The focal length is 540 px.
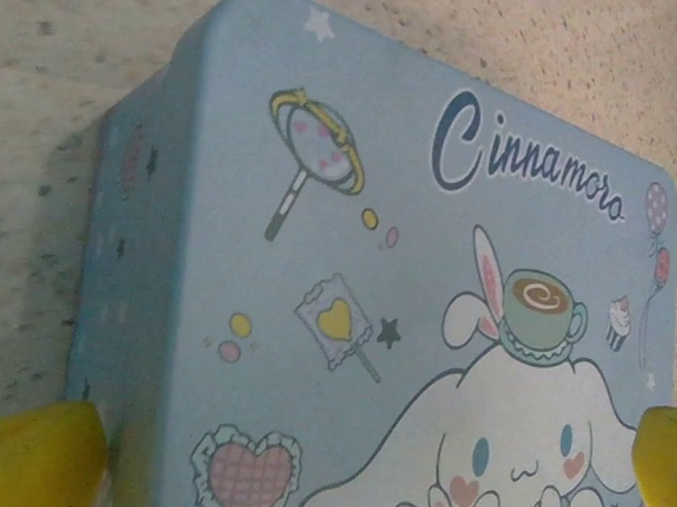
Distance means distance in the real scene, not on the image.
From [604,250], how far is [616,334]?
0.080 feet

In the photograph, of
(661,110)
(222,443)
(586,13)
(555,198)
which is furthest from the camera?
(661,110)

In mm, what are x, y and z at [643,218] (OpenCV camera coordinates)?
(91, -11, 157)

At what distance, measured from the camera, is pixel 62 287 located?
13.7 cm

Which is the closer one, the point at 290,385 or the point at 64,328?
the point at 290,385

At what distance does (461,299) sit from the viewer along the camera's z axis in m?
0.11

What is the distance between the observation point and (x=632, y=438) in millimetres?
153

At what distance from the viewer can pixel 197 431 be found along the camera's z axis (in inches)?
3.19

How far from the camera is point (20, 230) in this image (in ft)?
0.43

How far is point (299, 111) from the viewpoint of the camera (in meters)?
0.09

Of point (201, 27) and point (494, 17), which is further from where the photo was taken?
point (494, 17)

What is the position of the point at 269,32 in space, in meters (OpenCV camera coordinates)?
(-0.011, -0.037, 0.089)

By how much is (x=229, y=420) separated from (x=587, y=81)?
28.5 cm

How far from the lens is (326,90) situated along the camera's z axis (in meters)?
0.09

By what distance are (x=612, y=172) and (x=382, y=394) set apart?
0.315 ft

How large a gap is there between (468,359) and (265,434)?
0.159 feet

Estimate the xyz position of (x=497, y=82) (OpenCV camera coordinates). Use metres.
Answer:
(0.073, -0.078, 0.241)

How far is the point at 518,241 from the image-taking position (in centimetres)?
12.4

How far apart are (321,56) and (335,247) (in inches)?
1.33

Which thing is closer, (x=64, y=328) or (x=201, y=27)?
(x=201, y=27)

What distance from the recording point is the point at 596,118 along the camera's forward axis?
0.965 feet

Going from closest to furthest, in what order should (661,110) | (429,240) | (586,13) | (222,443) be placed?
1. (222,443)
2. (429,240)
3. (586,13)
4. (661,110)

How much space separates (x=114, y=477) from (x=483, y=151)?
0.10 m
